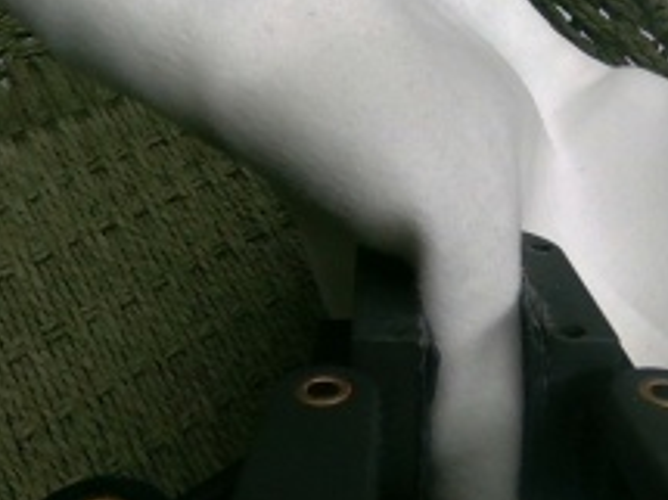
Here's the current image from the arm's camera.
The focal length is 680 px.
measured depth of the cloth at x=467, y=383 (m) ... 0.09
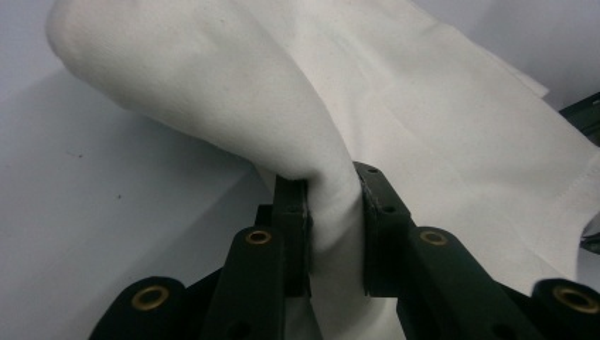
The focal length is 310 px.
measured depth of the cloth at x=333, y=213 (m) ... 0.08
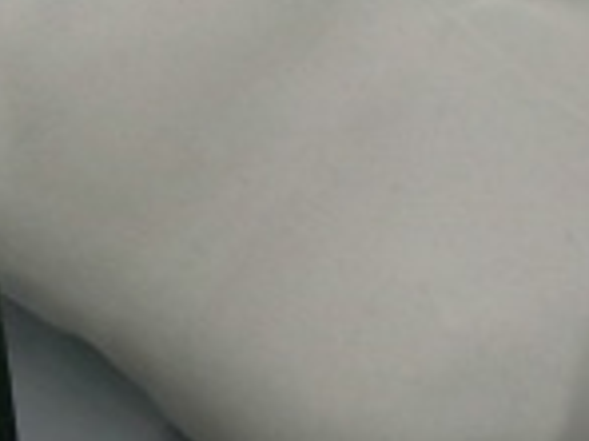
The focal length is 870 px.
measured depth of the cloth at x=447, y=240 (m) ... 0.13
